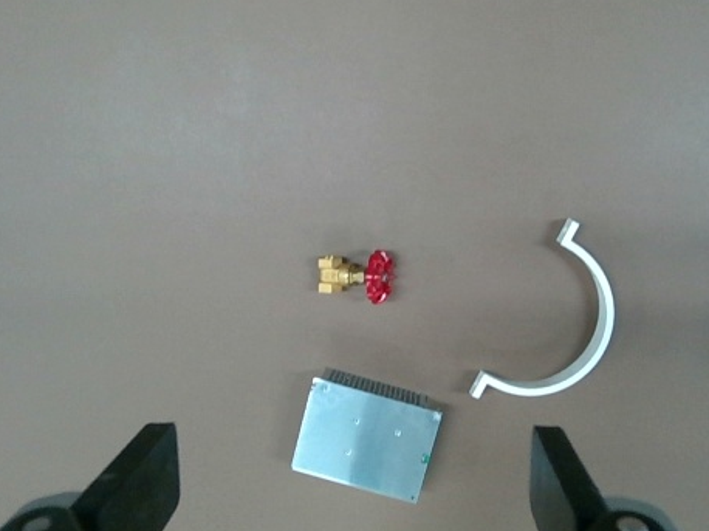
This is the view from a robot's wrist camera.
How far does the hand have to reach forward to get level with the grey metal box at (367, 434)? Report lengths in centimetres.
40.6
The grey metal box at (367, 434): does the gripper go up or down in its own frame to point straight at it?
down
